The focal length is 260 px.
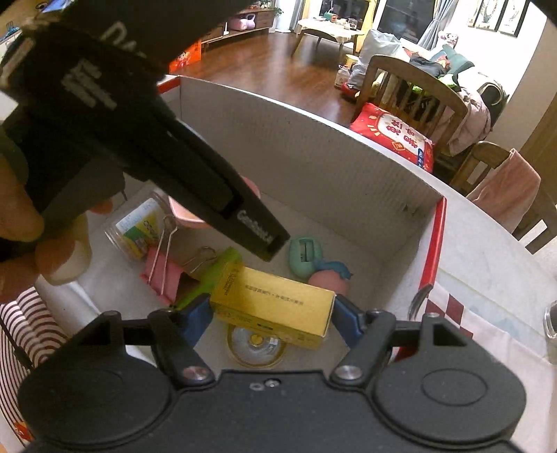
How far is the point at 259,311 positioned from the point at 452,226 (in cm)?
32.6

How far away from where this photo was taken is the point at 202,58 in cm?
228.4

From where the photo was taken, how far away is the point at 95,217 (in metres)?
0.220

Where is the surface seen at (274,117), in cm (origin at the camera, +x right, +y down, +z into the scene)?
(0.1, -10.5, 20.9)

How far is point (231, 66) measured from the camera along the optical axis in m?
2.190

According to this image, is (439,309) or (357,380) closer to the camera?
(357,380)

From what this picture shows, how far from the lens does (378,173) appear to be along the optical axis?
0.193 meters

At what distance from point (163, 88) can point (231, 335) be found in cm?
23.5

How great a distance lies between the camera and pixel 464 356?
0.176ft

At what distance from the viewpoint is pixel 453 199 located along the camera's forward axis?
344mm

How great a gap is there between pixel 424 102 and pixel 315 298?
1635mm

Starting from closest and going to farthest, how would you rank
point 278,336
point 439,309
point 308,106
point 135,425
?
1. point 135,425
2. point 278,336
3. point 439,309
4. point 308,106

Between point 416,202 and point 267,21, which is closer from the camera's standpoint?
point 416,202

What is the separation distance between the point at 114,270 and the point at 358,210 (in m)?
0.232

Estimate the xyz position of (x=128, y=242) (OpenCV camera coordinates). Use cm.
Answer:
(-11.6, 0.2, 18.6)

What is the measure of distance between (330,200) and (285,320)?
0.475 ft

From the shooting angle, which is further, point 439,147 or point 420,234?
point 439,147

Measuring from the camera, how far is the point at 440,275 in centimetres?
25.9

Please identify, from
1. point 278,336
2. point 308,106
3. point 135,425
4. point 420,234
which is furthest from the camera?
point 308,106

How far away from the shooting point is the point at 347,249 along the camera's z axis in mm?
254

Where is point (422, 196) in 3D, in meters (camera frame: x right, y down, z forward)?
(0.118, -0.034, 0.181)

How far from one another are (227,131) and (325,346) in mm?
222

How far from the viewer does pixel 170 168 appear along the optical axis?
2.89 inches
